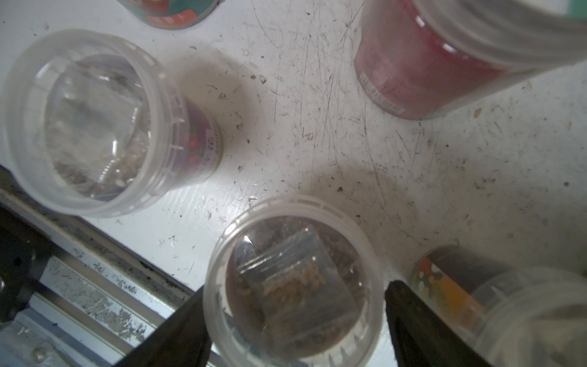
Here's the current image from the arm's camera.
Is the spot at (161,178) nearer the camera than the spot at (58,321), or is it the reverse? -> the spot at (161,178)
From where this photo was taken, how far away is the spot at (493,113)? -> 13.2 cm
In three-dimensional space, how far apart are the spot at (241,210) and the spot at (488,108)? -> 17.4 cm
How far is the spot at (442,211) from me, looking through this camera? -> 13.5 cm
